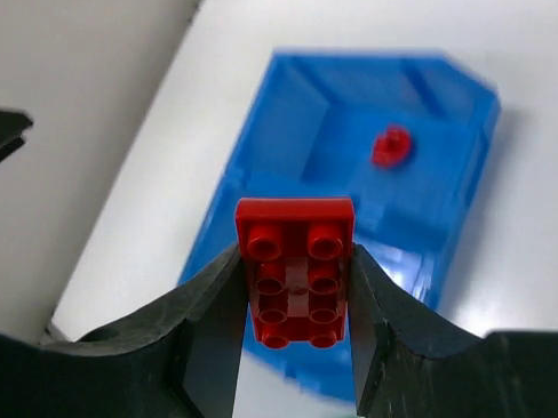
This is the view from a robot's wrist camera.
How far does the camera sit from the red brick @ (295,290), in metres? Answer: 0.141 metres
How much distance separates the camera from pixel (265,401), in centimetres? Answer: 50.3 centimetres
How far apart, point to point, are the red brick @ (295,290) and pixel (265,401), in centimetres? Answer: 40.8 centimetres
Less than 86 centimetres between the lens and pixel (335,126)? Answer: yes
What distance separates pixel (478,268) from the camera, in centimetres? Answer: 40.7 centimetres
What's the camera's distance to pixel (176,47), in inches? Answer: 35.3 inches
